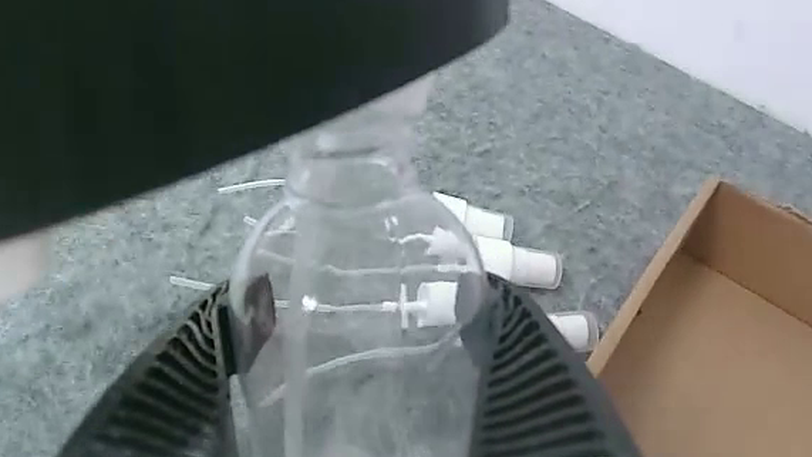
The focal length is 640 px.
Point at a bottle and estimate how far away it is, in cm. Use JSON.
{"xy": [360, 376], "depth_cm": 10.6}
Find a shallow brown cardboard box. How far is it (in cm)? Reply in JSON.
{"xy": [714, 362], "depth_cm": 28.4}
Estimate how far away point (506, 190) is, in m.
0.341
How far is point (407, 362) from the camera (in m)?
0.106
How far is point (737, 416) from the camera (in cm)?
26.7
